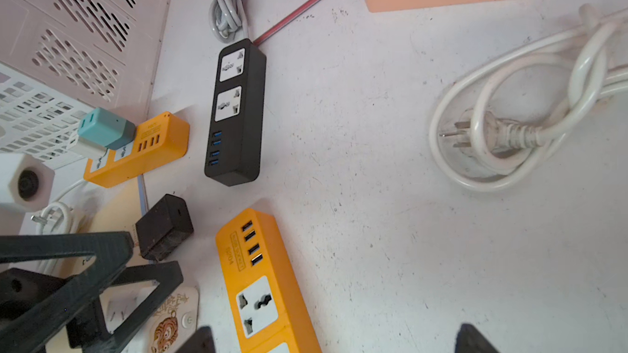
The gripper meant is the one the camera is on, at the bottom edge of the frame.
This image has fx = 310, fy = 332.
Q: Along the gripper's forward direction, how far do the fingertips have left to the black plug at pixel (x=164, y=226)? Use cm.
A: 20.4
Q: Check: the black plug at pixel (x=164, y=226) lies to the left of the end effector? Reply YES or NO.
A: YES.
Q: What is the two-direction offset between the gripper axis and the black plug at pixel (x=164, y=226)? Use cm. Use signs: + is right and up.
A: -18.4, -11.4
